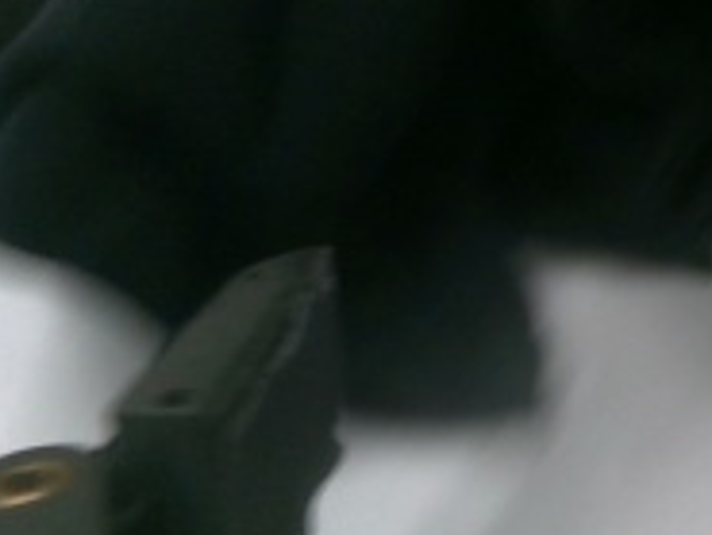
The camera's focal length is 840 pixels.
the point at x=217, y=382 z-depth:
8 centimetres.
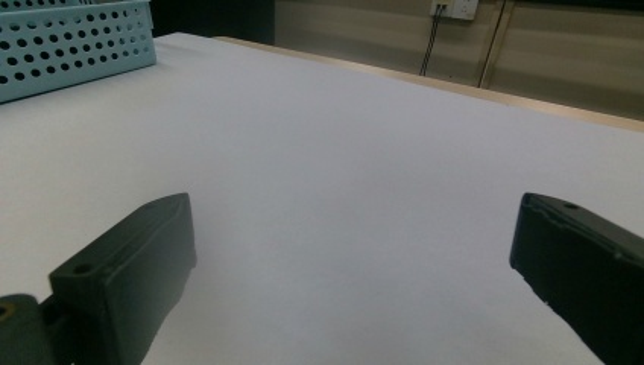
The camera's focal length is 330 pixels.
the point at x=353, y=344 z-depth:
15 centimetres.
